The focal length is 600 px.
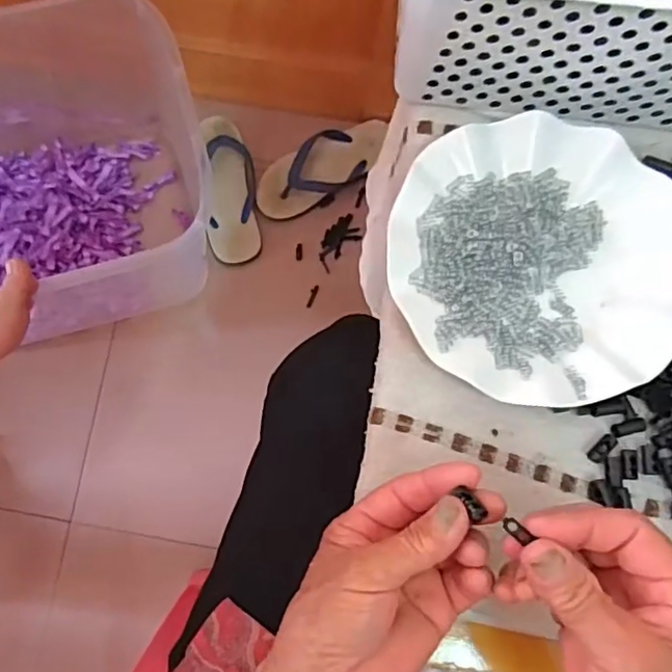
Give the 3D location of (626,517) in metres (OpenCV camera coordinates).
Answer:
(0.127, 0.082, 0.274)

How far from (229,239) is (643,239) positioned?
614 millimetres

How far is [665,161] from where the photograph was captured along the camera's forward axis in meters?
0.435

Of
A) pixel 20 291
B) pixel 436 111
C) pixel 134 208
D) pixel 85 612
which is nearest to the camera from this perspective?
pixel 436 111

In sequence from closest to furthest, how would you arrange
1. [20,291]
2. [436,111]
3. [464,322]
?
[464,322] → [436,111] → [20,291]

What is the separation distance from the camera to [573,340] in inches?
15.36

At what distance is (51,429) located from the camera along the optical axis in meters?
0.830

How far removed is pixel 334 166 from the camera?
3.105 ft

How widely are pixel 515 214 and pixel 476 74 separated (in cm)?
8.9

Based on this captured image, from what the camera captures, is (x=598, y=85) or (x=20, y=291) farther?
(x=20, y=291)

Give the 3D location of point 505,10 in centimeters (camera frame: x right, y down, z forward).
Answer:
(8.7, -16.9, 34.4)

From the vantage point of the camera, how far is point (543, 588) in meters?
0.268

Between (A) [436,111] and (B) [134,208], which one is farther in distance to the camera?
(B) [134,208]

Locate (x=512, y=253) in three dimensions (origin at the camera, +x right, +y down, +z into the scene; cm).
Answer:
(10.9, -5.0, 39.9)

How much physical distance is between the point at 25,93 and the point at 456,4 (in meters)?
0.849

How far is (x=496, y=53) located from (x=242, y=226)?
58.4cm

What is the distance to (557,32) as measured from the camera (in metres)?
0.357

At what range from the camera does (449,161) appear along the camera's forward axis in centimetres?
40.6

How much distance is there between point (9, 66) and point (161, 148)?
0.267 meters

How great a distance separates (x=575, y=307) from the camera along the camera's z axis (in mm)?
399

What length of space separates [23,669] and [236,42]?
3.117 feet

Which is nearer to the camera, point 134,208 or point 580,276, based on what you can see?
point 580,276

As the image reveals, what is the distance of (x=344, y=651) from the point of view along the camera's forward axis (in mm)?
270
